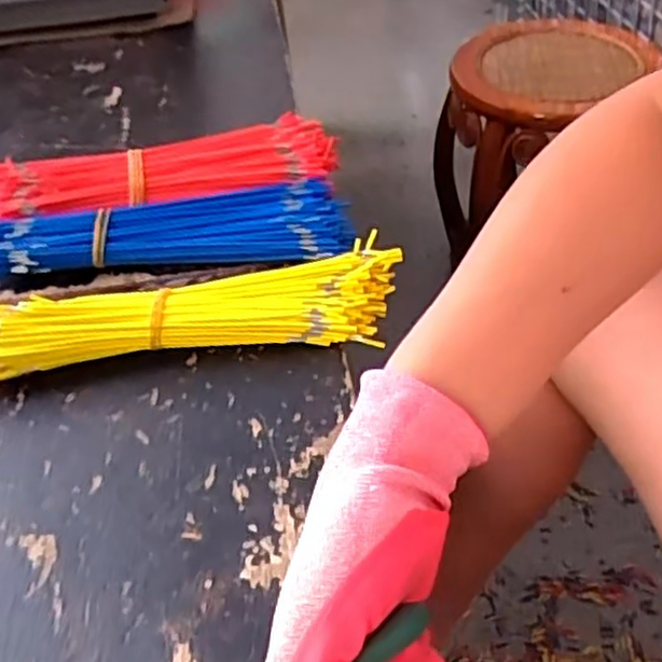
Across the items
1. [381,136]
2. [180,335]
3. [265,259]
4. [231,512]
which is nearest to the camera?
[231,512]

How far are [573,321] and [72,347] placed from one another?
0.974ft

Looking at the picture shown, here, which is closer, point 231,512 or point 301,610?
point 301,610

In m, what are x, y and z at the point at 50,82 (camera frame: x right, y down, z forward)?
(-0.272, -0.243, 0.776)

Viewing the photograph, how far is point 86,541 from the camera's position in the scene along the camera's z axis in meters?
0.393

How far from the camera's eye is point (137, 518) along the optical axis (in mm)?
399

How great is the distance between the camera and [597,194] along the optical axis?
1.035 feet

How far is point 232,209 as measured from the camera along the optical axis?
0.550 meters

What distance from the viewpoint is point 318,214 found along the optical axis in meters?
0.540

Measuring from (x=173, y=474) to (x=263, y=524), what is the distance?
0.061 metres

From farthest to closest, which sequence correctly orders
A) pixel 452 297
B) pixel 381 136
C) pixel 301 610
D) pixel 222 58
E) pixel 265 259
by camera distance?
pixel 381 136
pixel 222 58
pixel 265 259
pixel 452 297
pixel 301 610

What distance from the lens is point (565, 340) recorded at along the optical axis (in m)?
0.305

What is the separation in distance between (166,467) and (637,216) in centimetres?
27.0

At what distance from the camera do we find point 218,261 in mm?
533

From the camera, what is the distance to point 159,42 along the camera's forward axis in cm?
82.2

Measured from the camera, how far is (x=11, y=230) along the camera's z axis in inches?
21.50

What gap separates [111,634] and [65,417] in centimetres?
14.0

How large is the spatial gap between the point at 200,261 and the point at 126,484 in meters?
0.174

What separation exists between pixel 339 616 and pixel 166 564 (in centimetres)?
17.1

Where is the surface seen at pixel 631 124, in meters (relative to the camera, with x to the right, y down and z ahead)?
(0.131, -0.090, 0.321)

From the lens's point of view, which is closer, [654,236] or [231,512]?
[654,236]

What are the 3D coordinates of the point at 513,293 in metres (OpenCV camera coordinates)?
(0.074, -0.015, 0.302)

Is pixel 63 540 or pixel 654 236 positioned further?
pixel 63 540
